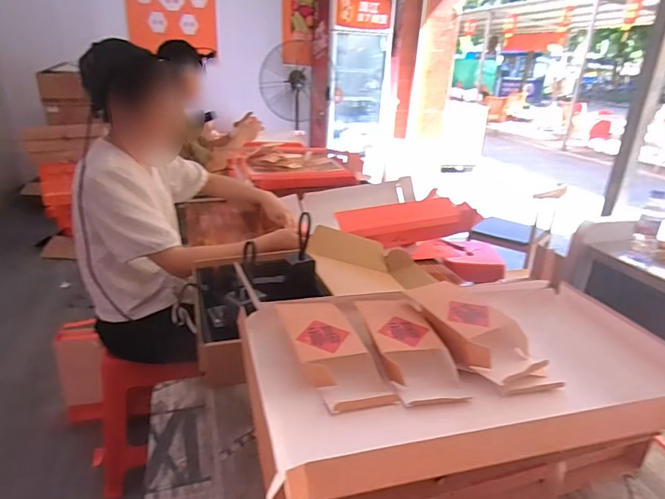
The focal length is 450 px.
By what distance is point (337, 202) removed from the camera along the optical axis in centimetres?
162.1

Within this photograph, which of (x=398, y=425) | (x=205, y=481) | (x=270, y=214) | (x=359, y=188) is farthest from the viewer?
(x=359, y=188)

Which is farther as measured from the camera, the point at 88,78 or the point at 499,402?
the point at 88,78

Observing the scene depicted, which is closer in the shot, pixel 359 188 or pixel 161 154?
pixel 161 154

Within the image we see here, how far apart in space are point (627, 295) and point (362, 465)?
3.710 feet

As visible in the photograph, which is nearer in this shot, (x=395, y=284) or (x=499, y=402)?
(x=499, y=402)

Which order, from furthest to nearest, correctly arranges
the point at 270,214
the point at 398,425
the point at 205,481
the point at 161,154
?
1. the point at 270,214
2. the point at 161,154
3. the point at 205,481
4. the point at 398,425

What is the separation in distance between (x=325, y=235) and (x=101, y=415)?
34.81 inches

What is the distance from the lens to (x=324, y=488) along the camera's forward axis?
377 millimetres

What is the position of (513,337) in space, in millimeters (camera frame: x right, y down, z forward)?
(231, 113, 576)

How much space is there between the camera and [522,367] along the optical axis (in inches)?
21.69

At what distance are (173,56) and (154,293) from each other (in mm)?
1241

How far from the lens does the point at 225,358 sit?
29.93 inches

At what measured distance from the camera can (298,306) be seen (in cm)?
62.9

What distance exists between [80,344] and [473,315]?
1.539 m

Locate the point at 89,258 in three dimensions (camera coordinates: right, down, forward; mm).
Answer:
(-595, 23, 1098)

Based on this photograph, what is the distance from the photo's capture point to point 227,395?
73.8 centimetres

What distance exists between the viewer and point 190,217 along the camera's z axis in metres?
1.705

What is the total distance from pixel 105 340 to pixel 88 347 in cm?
40.3

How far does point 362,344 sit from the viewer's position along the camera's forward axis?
1.817 feet

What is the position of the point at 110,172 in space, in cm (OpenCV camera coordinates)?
(-52.4, -18.1, 105.7)

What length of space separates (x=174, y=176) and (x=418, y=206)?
741mm

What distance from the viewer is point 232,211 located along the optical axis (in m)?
1.811
